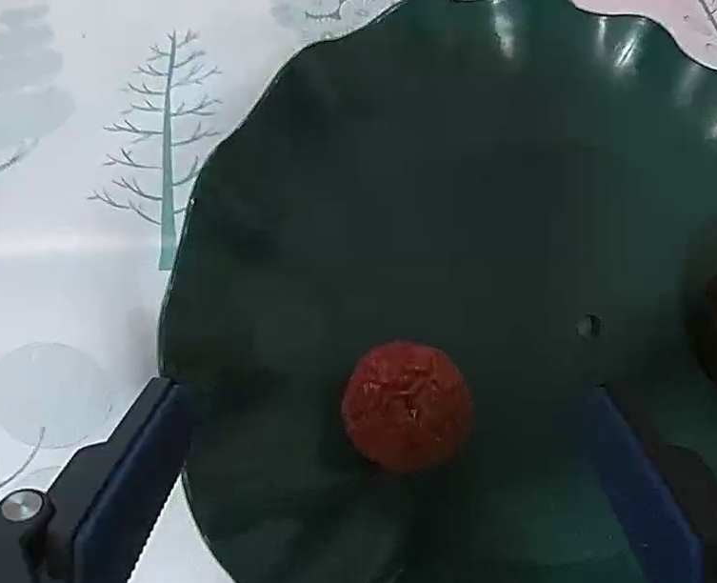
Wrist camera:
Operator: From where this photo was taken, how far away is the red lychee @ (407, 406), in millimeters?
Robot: 140 millimeters
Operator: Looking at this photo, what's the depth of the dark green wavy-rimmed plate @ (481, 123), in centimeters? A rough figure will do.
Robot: 19 centimeters
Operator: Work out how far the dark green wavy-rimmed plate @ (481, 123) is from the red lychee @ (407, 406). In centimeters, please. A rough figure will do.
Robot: 10 centimeters
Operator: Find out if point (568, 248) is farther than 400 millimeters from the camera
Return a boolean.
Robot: false
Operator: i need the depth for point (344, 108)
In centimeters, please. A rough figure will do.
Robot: 17 centimeters
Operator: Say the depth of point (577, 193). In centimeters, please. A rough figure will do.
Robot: 18 centimeters
